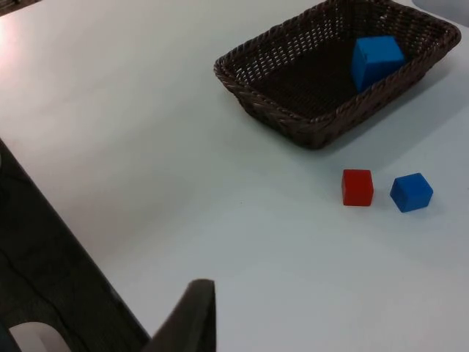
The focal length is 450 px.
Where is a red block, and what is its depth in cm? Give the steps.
Location: (357, 181)
Endpoints: (357, 170), (357, 205)
Size in pixels = 205 - 170 = 35 px
Actual size: about 3.8 cm
Depth = focal length * actual size / size in pixels = 450 * 3.8 / 35 = 48.9 cm
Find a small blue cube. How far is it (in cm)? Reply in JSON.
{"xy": [378, 56], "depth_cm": 56.1}
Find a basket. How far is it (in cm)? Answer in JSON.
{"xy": [289, 77], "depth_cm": 63.6}
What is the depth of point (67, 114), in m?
0.626
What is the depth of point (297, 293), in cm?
42.6
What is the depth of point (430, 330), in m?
0.396
